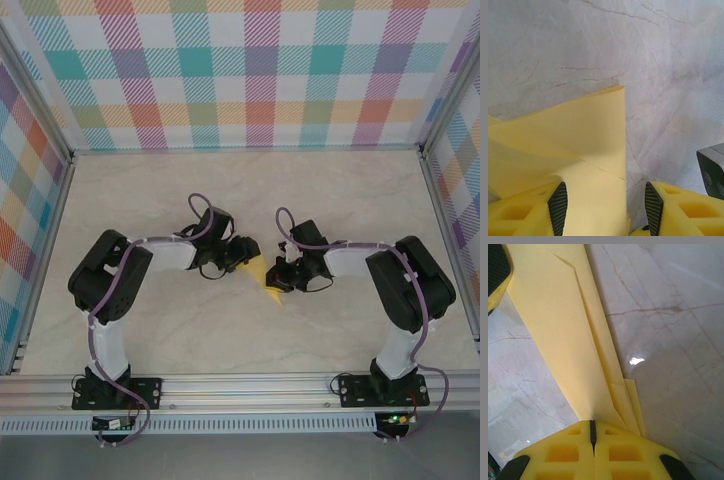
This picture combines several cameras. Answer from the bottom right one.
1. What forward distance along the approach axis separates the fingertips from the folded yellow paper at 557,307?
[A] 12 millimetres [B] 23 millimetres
[A] 12 millimetres
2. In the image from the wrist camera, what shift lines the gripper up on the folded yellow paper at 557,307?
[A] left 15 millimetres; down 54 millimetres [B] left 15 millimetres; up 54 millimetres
[B] left 15 millimetres; up 54 millimetres
